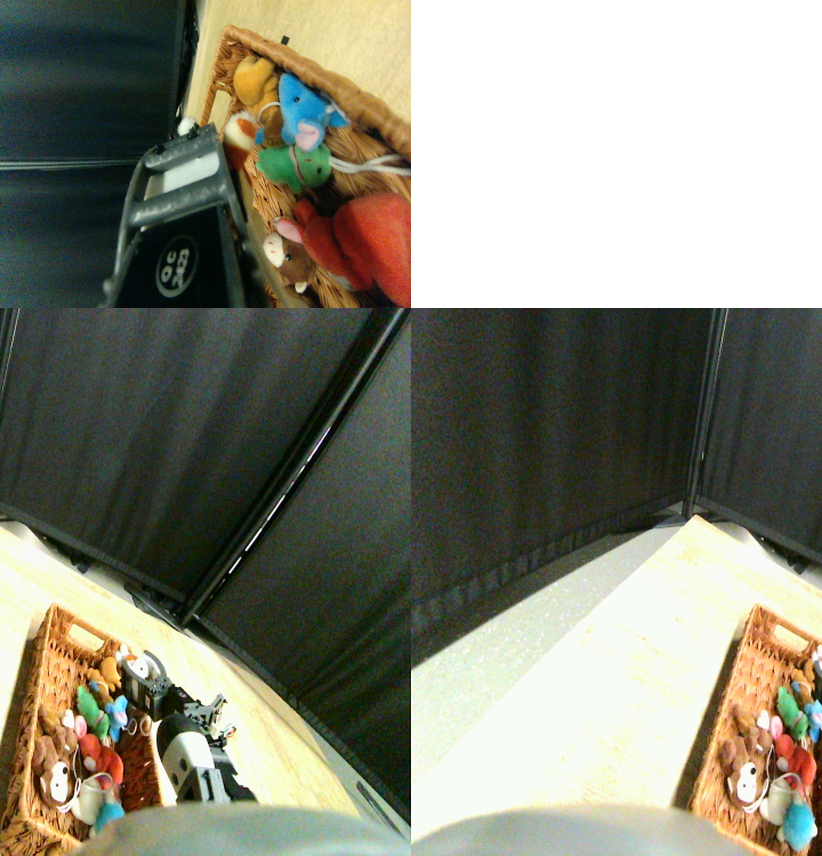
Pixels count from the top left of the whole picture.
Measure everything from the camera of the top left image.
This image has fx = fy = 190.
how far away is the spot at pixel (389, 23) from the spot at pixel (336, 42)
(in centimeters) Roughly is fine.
4 cm
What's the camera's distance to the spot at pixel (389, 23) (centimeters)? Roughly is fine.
12 cm
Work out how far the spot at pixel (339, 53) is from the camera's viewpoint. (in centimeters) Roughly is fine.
15 cm
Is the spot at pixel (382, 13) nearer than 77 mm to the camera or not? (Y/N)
N
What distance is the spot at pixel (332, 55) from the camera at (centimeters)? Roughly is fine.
16 cm
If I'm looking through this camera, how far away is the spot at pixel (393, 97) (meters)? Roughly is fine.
0.12 m
